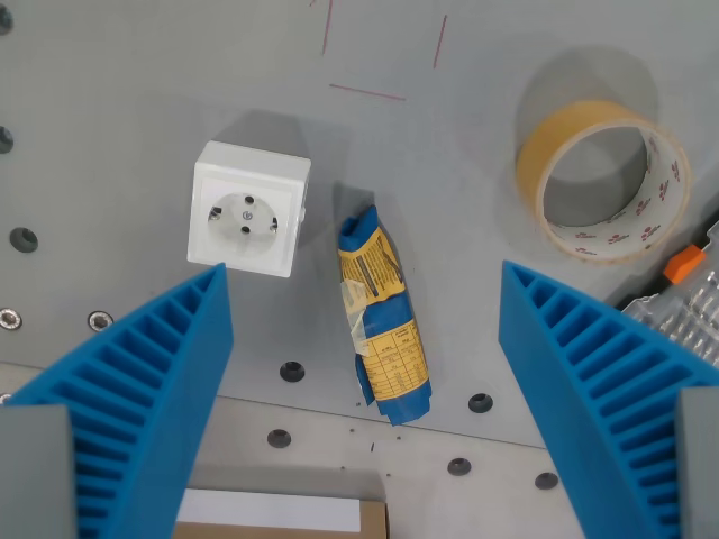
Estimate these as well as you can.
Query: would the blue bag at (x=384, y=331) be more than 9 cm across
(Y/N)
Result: N
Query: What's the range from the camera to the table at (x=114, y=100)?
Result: 40.1 cm
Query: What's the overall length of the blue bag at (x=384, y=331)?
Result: 15.0 cm
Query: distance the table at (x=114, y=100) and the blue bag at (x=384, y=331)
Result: 21.6 cm
